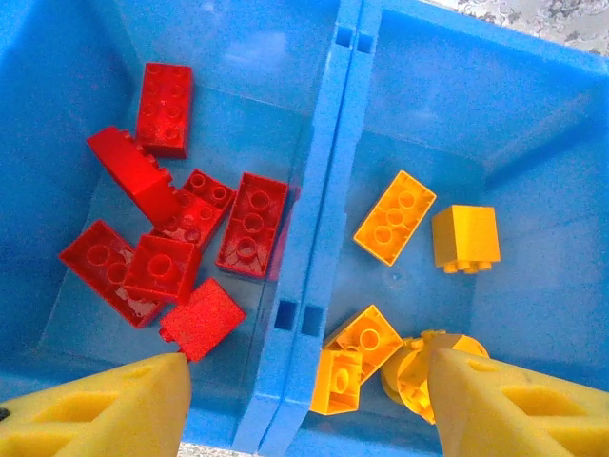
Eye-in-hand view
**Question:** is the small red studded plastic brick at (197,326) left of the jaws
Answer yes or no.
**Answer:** Yes.

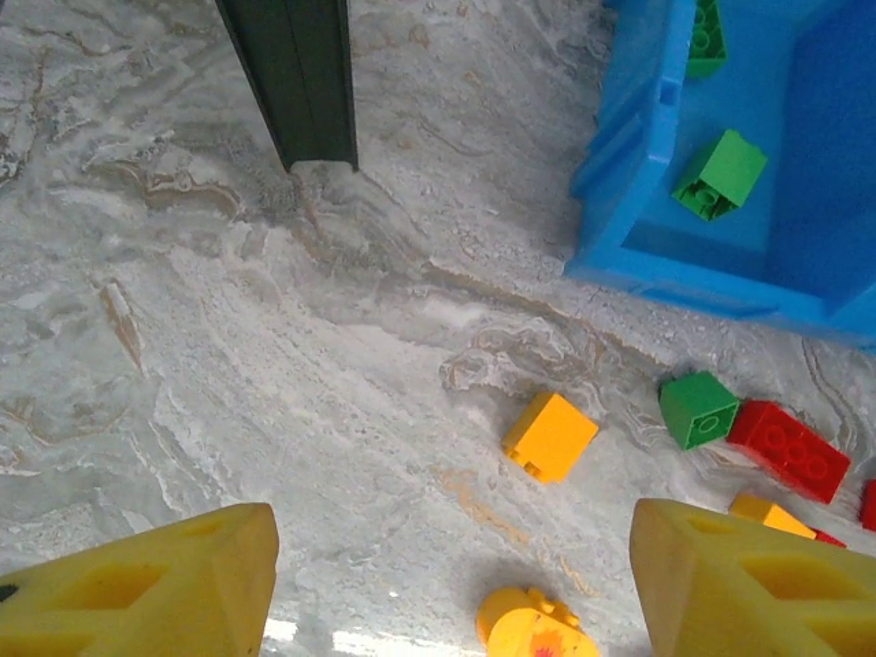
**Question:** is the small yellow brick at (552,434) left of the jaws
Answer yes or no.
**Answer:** No.

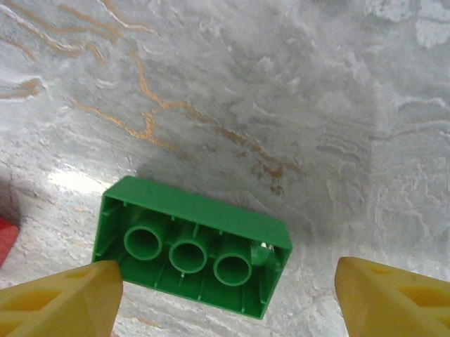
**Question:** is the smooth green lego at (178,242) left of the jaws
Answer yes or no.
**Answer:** Yes.

